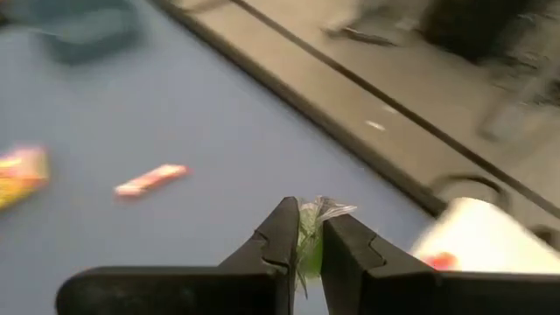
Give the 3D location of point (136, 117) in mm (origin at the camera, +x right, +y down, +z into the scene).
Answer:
(-196, -55, 382)

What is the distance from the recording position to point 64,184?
1.052ft

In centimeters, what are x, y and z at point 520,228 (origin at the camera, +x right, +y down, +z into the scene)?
(22.6, 6.7, 26.7)

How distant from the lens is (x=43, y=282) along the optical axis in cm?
26.8

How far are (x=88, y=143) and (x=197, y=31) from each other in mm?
256

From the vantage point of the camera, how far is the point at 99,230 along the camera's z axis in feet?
0.981

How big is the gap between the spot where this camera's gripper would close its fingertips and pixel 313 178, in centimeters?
25.9

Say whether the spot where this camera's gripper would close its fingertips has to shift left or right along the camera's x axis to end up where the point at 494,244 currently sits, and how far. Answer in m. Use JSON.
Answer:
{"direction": "right", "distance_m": 0.196}

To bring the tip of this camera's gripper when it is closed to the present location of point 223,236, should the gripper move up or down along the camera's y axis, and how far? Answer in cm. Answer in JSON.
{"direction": "down", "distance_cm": 6.7}

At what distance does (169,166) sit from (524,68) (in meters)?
2.533

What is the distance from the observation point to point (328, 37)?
1987 millimetres

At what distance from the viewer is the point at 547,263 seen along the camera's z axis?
259 millimetres

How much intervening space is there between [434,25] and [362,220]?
2248mm

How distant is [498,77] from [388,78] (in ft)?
2.761

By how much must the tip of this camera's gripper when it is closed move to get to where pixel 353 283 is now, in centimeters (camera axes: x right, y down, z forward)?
(0.6, 1.1, -4.3)

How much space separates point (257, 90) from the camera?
1.436 ft

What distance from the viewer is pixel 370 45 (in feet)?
6.522

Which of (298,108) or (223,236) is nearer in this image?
(223,236)

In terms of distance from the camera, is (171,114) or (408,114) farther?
(408,114)

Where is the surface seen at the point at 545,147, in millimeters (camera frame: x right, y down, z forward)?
(1542, -65, 1645)

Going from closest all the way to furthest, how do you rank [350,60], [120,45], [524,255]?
[524,255] < [120,45] < [350,60]

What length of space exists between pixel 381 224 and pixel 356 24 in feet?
6.914

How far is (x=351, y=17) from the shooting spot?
2.046 m

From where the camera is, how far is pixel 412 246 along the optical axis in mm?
332

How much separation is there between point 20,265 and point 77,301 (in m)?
0.339

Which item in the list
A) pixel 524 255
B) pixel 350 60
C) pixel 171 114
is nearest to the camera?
pixel 524 255
